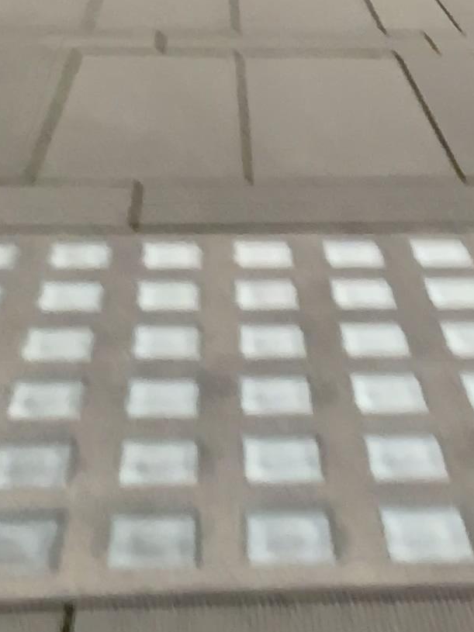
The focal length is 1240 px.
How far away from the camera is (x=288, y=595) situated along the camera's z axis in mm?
2251

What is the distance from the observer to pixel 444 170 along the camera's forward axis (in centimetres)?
422

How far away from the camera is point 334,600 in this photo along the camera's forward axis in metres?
2.24

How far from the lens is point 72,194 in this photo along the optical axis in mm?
3976

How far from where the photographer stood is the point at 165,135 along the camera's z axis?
4478 millimetres

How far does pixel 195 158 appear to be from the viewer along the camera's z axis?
4277mm

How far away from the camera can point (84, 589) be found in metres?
2.27
